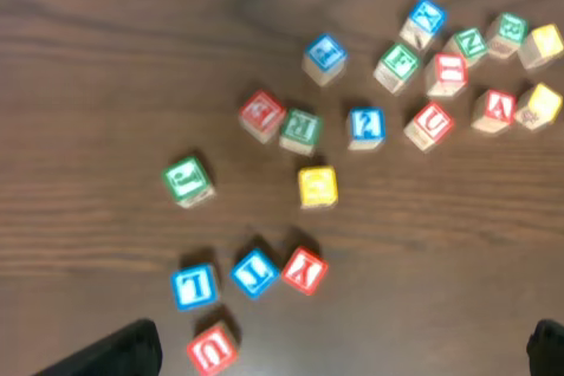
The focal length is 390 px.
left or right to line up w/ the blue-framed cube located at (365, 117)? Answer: Hmm, right.
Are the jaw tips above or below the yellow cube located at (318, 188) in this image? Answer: The jaw tips appear below the yellow cube located at (318, 188) in the image.
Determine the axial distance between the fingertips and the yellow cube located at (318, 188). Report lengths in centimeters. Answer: About 23.8 centimeters.
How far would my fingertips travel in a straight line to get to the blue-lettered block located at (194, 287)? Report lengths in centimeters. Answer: I estimate 24.4 centimeters.
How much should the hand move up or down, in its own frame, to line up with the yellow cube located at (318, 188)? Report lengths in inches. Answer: The up/down move of the end effector in its own frame that lines it up with the yellow cube located at (318, 188) is 2.4 inches down.
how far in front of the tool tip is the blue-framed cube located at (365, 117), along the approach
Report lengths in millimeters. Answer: About 283 millimeters, forward only.
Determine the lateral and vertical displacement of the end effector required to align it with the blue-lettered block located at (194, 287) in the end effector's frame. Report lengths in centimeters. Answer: Move the gripper 11.7 centimeters left and 12.2 centimeters down.
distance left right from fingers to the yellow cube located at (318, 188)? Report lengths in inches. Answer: 0.8 inches left or so.
